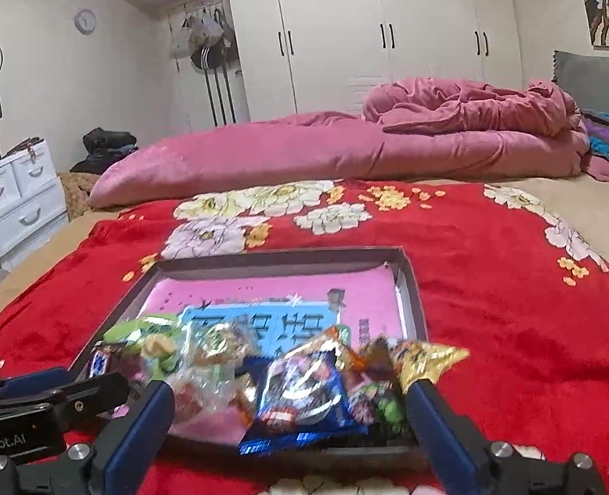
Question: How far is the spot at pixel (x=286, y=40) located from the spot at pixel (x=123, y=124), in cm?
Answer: approx 151.1cm

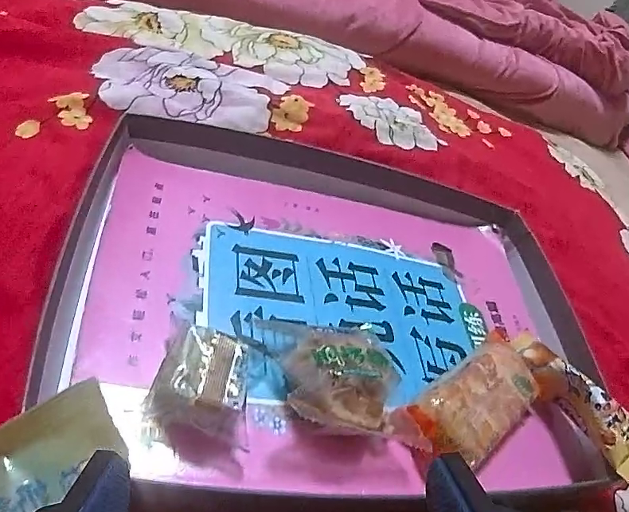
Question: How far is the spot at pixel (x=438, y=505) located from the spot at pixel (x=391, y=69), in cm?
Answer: approx 53.4cm

